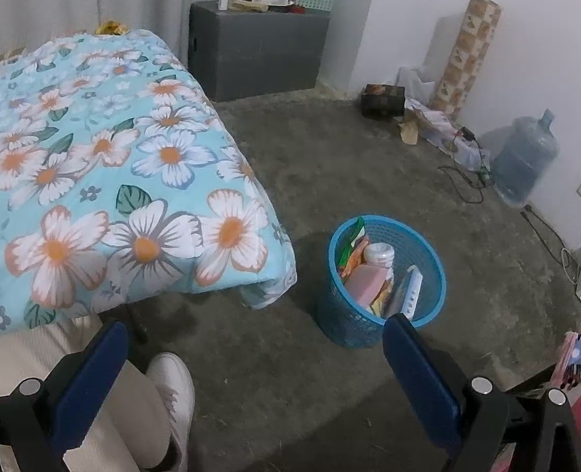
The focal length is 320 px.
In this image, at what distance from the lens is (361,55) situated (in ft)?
4.43

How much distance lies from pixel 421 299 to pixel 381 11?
4.347 ft

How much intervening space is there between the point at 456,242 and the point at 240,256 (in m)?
0.99

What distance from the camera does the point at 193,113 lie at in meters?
0.30

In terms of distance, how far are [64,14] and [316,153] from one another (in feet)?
3.68

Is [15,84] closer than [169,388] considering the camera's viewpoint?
Yes

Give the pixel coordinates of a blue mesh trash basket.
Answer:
(428, 254)

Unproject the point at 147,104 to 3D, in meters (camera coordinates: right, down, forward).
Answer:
(-0.149, -0.141, 0.291)

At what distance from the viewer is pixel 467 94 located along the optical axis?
4.465 feet

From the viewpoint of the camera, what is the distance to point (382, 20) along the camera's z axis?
1231mm

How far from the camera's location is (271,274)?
9.01 inches

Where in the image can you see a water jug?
(526,167)

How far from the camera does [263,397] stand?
0.60 metres

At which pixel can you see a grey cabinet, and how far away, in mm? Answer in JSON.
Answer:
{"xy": [262, 49], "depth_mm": 1172}

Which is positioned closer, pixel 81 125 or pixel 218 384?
pixel 81 125

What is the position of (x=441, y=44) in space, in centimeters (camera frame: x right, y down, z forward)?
(90.1, -108.0, 143.0)

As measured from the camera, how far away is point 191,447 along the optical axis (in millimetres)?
504

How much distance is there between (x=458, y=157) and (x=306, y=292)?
1071mm

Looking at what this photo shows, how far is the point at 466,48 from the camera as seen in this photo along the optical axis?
3.812ft

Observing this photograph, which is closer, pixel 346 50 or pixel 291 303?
pixel 291 303

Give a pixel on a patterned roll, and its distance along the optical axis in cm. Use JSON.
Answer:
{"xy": [469, 54], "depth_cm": 116.9}
